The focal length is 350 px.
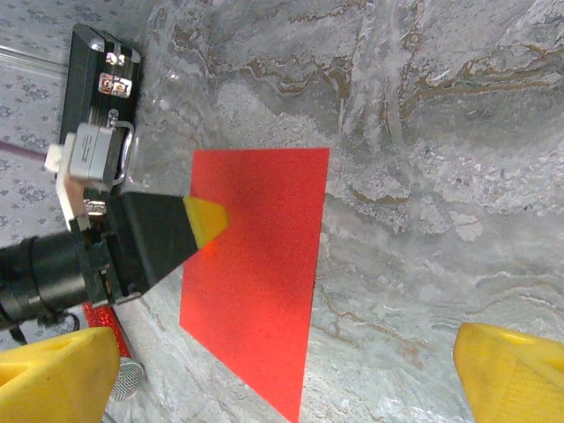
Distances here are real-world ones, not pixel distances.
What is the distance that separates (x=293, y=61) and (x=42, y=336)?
748mm

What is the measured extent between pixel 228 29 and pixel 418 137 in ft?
0.765

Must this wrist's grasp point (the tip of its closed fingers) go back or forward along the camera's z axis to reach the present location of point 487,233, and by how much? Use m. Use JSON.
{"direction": "forward", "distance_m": 0.061}

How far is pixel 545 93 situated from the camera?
13.9 centimetres

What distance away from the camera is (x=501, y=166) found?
0.150 meters

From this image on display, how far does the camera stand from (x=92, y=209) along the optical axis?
1.759ft

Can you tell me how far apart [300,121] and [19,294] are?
220 mm

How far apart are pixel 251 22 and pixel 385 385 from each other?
0.296 m

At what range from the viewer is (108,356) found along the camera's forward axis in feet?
0.296

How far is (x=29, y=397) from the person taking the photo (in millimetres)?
64

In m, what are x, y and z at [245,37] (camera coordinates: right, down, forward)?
(-0.034, -0.156, 0.305)

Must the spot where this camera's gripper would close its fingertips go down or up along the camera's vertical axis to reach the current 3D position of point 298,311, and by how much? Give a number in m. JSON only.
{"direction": "down", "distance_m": 0.035}

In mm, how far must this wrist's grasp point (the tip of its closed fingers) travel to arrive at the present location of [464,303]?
108

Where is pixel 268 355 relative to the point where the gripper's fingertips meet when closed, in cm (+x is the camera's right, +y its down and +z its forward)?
(-1.3, 7.6, 17.3)

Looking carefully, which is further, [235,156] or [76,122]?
[76,122]

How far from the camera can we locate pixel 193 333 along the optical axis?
1.191ft

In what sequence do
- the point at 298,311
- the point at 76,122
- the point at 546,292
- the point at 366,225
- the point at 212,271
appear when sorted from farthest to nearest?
the point at 76,122, the point at 212,271, the point at 298,311, the point at 366,225, the point at 546,292

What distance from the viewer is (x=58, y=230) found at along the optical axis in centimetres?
72.8

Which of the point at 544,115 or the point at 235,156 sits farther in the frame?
the point at 235,156

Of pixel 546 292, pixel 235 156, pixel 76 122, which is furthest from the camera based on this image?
pixel 76 122

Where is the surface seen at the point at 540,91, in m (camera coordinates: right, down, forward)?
(0.106, -0.050, 0.141)

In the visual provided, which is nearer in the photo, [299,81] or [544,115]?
[544,115]

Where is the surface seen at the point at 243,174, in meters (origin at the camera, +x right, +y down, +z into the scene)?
(-0.034, -0.033, 0.299)

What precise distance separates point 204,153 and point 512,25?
0.276 m

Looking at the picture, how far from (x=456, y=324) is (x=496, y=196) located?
63 millimetres

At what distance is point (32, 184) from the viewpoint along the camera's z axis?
2.338 ft

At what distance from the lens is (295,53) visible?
254 millimetres
